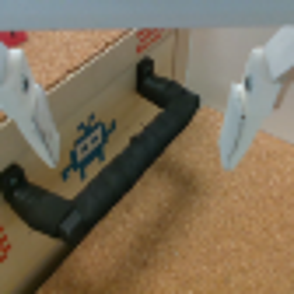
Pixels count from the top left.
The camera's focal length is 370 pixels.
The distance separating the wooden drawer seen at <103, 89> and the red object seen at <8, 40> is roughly 94 millimetres.
